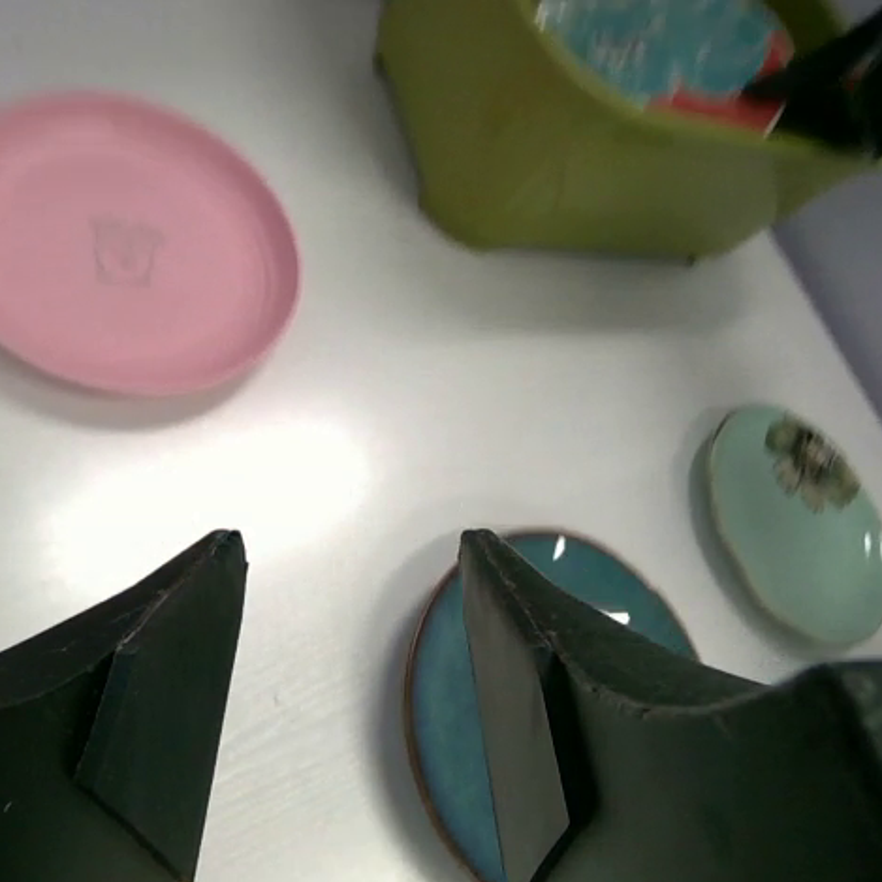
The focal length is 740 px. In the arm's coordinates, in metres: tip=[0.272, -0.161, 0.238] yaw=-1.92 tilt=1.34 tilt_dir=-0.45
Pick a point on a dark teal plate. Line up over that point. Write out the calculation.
Dark teal plate: at (441, 696)
Going straight down, the gripper lands at: (158, 687)
Offset right in the image: about 0.145 m
Offset up in the image: about 0.002 m
Image right, in the arm's axes = (cos(yaw), sin(yaw)) = (cos(-1.92), sin(-1.92)) = (-0.342, -0.940)
Image up, in the arm's axes = (-sin(yaw), cos(yaw)) = (0.940, -0.342)
Move = offset right * image right + offset up * image up = 0.145 * (-0.342, -0.940) + 0.002 * (0.940, -0.342) = (-0.048, -0.137) m
New position = tip + move = (0.272, -0.161) + (-0.048, -0.137) = (0.224, -0.298) m
Length of the move = sqrt((-0.048)^2 + (-0.137)^2) = 0.145 m
Already lined up (within 0.02 m)? 0.145 >= 0.02, so no
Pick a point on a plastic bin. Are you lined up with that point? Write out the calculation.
Plastic bin: at (533, 155)
Going straight down, the gripper lands at: (158, 687)
Offset right in the image: about 0.166 m
Offset up in the image: about 0.304 m
Image right, in the arm's axes = (cos(yaw), sin(yaw)) = (cos(-1.92), sin(-1.92)) = (-0.342, -0.940)
Image up, in the arm's axes = (-sin(yaw), cos(yaw)) = (0.940, -0.342)
Move = offset right * image right + offset up * image up = 0.166 * (-0.342, -0.940) + 0.304 * (0.940, -0.342) = (0.229, -0.260) m
New position = tip + move = (0.272, -0.161) + (0.229, -0.260) = (0.501, -0.421) m
Length of the move = sqrt(0.229^2 + (-0.260)^2) = 0.346 m
Lined up (within 0.02 m)? 0.346 >= 0.02, so no
